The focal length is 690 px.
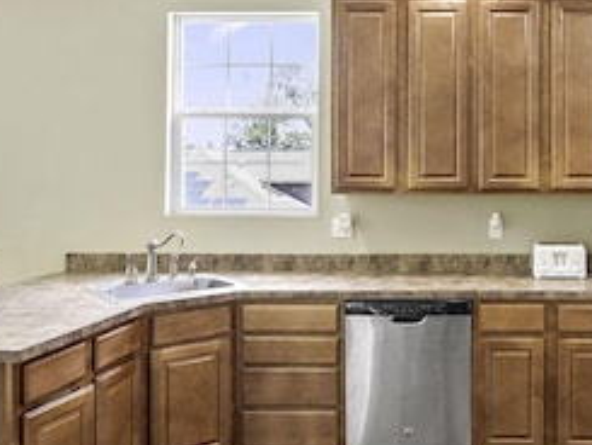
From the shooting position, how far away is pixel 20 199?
174 inches

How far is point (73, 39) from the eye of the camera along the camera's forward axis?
4.29 m

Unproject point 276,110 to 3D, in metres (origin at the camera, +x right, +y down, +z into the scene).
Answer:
(-0.08, -0.65, 4.08)

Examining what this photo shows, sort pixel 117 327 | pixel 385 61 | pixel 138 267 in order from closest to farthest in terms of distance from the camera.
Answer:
1. pixel 117 327
2. pixel 385 61
3. pixel 138 267

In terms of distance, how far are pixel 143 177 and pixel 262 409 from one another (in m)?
1.55

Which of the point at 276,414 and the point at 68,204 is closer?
the point at 276,414

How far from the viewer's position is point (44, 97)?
14.3ft

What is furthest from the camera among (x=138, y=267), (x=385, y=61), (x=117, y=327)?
(x=138, y=267)

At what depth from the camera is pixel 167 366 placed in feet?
10.6

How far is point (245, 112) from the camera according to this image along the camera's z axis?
4109 millimetres

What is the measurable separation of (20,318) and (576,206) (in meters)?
2.63

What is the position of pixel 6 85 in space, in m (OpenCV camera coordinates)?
(-1.57, -0.79, 4.41)

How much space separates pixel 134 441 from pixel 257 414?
56 cm

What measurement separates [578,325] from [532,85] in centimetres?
123

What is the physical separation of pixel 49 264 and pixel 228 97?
1383 millimetres

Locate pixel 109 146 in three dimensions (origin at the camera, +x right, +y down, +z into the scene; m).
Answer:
(-0.99, -0.44, 4.26)

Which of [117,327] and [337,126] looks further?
[337,126]

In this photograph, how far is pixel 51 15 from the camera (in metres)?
4.32

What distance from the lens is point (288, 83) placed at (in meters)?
4.07

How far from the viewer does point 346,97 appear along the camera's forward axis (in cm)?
357

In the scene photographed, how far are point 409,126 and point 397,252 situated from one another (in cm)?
75

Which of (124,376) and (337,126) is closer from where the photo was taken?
(124,376)

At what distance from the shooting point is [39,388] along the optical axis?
2536mm
